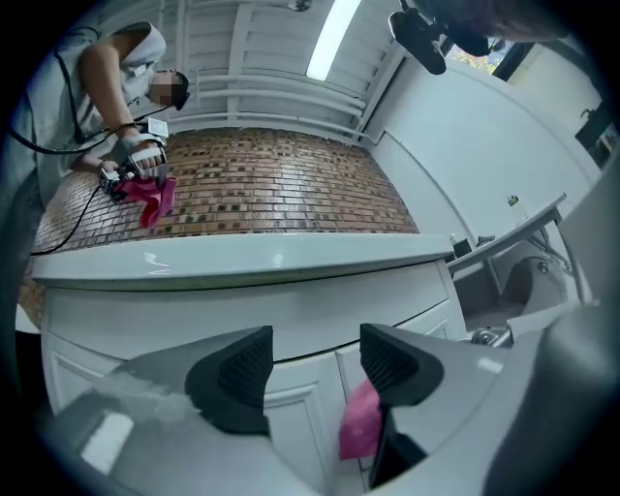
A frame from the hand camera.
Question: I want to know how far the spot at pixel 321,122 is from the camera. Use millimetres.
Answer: around 1476 mm

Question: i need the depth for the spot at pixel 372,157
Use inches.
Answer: around 62 in

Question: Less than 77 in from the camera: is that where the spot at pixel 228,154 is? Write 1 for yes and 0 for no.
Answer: 1

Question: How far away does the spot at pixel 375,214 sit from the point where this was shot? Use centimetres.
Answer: around 106 cm

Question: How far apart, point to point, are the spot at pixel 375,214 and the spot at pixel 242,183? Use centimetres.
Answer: around 98 cm

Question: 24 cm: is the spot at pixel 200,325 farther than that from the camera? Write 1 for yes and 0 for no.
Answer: 0

